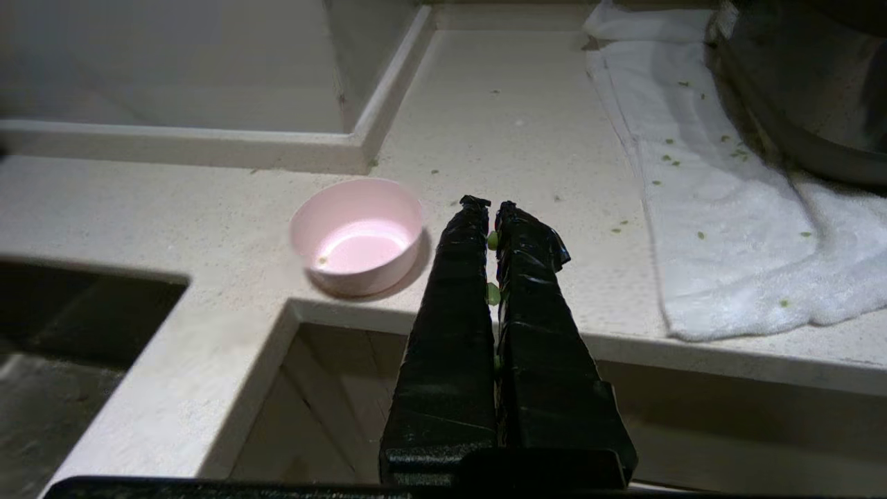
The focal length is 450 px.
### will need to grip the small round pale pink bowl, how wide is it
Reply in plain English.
The physical width of the small round pale pink bowl comes out to 11.6 cm.

